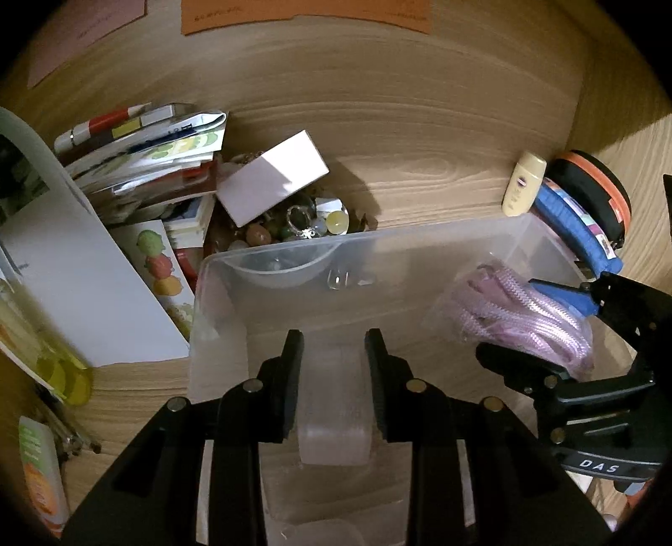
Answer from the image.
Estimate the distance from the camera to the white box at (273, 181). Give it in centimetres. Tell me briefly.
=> 15.4 cm or so.
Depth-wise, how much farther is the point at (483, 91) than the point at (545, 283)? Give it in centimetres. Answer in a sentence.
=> I'd say 6.7 cm.
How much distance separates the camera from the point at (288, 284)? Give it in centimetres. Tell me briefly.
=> Roughly 17.5 cm from the viewpoint.
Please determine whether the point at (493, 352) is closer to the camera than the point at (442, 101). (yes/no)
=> yes
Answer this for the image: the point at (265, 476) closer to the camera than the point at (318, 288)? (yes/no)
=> yes
